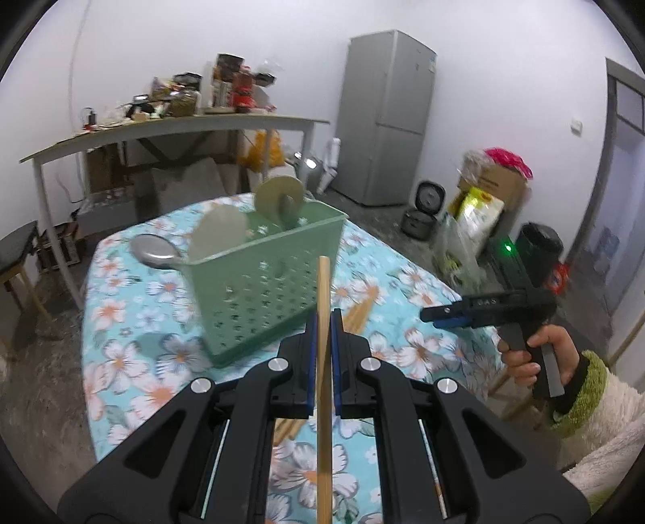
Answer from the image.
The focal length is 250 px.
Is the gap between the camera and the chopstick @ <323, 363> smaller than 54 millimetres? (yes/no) no
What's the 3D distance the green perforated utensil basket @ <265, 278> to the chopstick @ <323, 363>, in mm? 145
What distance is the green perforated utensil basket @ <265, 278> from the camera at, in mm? 236
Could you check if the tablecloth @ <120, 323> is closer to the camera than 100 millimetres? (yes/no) no
